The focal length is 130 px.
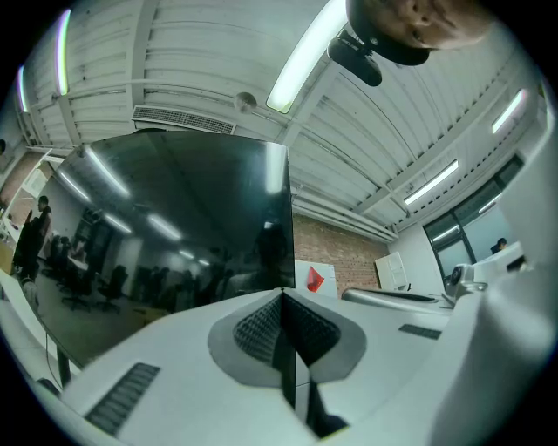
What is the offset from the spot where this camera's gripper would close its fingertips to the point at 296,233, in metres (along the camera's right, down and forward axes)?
(0.232, 0.097, 1.731)

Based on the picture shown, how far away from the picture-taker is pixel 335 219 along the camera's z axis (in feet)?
7.107

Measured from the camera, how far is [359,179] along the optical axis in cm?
183.4

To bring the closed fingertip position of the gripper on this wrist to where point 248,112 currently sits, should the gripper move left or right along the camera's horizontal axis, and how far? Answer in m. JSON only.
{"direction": "left", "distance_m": 0.255}

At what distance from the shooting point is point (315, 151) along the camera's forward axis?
5.047 ft

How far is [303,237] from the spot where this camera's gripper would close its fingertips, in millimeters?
1808

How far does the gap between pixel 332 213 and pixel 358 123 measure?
4.365 feet

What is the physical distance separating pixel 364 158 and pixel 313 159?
2.394 ft

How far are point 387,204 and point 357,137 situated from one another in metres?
1.702

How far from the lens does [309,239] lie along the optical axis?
6.240 ft

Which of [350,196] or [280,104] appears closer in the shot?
[280,104]

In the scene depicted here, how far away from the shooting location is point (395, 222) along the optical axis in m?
2.757

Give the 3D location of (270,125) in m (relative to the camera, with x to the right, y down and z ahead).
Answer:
(-0.094, -1.114, 1.294)

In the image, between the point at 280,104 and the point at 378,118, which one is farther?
the point at 378,118

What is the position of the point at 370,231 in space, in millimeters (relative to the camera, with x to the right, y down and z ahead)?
(1940, 170, 2471)

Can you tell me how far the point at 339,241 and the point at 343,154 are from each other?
141.6 cm

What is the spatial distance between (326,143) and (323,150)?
0.337ft

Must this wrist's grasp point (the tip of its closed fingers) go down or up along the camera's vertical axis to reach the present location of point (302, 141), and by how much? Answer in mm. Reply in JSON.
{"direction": "up", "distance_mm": 1059}

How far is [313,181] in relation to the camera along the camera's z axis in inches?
76.38

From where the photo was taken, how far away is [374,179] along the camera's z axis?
1801 millimetres

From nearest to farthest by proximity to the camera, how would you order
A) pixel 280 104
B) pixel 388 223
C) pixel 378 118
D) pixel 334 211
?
1. pixel 280 104
2. pixel 378 118
3. pixel 334 211
4. pixel 388 223

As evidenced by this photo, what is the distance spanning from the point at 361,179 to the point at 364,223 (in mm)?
926

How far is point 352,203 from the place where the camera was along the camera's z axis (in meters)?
2.312

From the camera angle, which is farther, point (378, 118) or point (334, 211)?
point (334, 211)

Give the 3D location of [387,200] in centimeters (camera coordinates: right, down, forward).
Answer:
(215.5, -45.0, 215.7)

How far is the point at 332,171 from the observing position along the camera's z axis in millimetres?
1767

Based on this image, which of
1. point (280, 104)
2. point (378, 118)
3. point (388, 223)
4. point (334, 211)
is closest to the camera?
point (280, 104)
